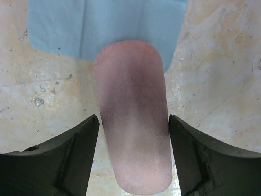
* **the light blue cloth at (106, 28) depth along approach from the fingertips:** 2.4 inches.
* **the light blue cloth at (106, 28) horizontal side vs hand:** Left.
